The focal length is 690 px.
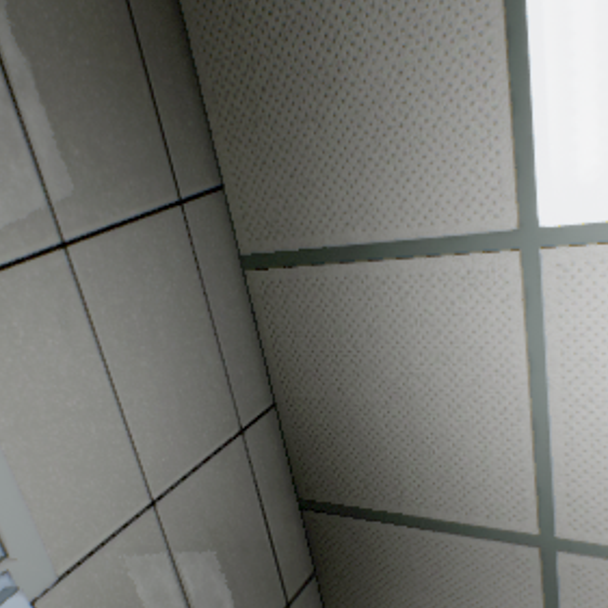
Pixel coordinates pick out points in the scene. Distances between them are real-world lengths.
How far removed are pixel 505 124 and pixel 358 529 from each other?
1.53 metres

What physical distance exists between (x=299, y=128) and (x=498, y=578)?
165cm

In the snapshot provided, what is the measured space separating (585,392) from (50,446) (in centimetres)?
150

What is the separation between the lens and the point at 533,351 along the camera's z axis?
6.73 feet

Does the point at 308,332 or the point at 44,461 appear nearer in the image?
the point at 44,461

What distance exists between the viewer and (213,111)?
2342 millimetres

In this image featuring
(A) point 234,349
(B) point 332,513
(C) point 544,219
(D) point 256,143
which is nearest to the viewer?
(C) point 544,219

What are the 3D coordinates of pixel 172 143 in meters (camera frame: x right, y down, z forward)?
(-0.41, -0.47, 2.24)

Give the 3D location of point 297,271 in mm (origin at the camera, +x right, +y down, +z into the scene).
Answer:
(-26, -90, 2371)

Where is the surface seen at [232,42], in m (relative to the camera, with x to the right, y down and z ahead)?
(-0.22, -0.75, 2.23)

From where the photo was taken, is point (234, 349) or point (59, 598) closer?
point (59, 598)

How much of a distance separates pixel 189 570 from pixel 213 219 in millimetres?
1177

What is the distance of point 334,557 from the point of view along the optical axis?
2.74 meters

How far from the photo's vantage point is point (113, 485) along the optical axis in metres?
1.95

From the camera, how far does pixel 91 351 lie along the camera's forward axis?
1.92 m

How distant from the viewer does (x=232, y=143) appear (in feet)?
7.69

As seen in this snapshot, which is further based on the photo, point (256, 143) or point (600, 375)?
point (256, 143)

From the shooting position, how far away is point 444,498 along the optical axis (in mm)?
2361

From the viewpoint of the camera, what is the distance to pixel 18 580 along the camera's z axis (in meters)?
1.63

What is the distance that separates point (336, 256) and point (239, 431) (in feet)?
2.33

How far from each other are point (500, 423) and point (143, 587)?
123cm

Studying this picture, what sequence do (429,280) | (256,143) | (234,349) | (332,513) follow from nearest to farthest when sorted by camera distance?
(429,280) → (256,143) → (234,349) → (332,513)

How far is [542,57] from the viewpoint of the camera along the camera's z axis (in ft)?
5.95
